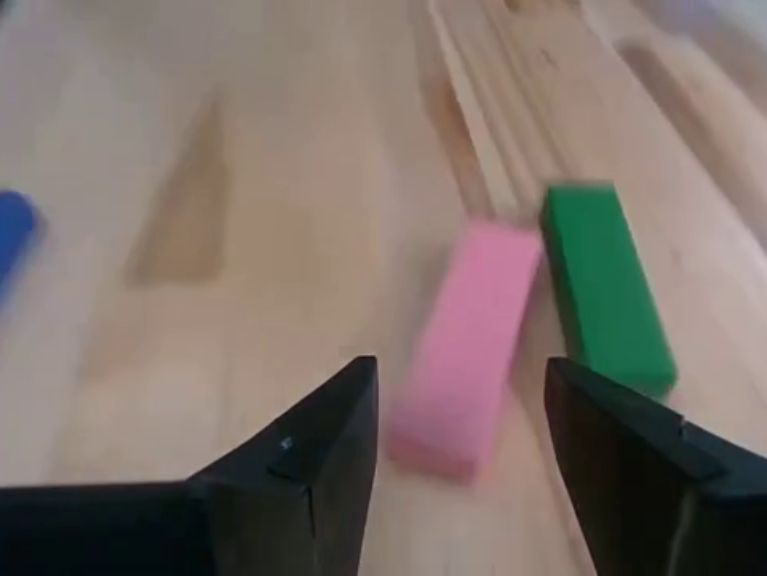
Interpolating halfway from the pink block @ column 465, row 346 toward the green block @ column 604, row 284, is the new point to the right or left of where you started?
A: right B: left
A

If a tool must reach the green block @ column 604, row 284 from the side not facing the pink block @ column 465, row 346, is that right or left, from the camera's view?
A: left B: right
B

